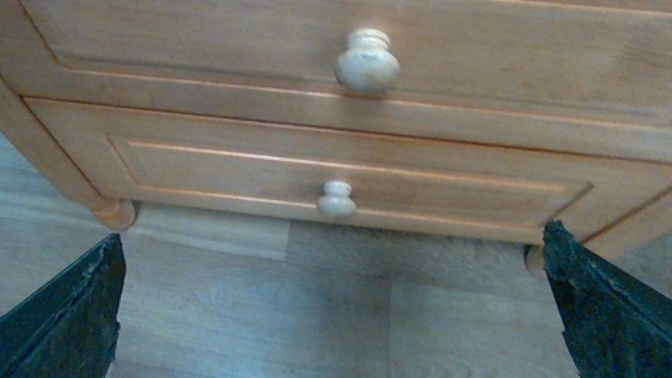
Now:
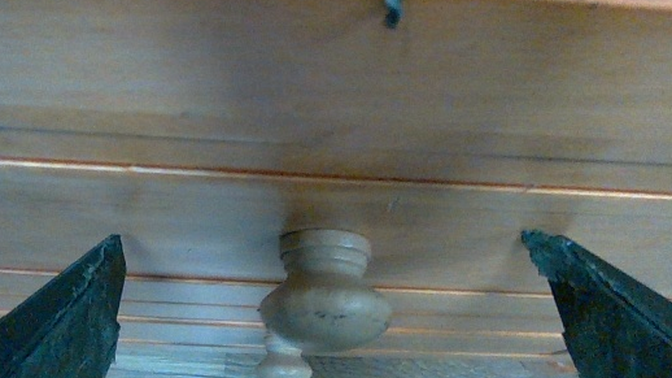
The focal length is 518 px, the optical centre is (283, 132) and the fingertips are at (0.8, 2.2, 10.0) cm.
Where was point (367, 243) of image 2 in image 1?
[388, 39]
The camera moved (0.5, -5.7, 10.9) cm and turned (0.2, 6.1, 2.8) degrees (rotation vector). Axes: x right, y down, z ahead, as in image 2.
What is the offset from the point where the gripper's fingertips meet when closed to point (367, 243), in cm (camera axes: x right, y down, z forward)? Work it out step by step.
Same point in image 1: (388, 39)
Lens distortion: small
Without the rotation = (388, 39) rotated by (-0.2, -6.1, -2.8) degrees = (327, 39)
Disparity in y = 39 - 243 = -204 px
Pixels from centre = 39 - 132 = -93 px
Depth = (focal length * move down - pixels from centre * move ahead) / disparity = (518 * (-5.7) - (-93) * 10.9) / (-204) = (-2952.6 - (-1013.7)) / (-204) = -1938.9 / (-204) = 9.5 cm
Right of the camera = (x - centre x) * depth / focal length = (367 - 283) * 9.5 / 518 = 1.5 cm
Down from the camera = (y - centre y) * depth / focal length = (243 - 132) * 9.5 / 518 = 2.0 cm
From the fingertips = (right, down, depth) - fingertips = (1.5, 2.0, 9.5) - (0.8, 2.2, 10.0) = (0.7, -0.2, -0.5) cm
Is that point where the fingertips would close? yes
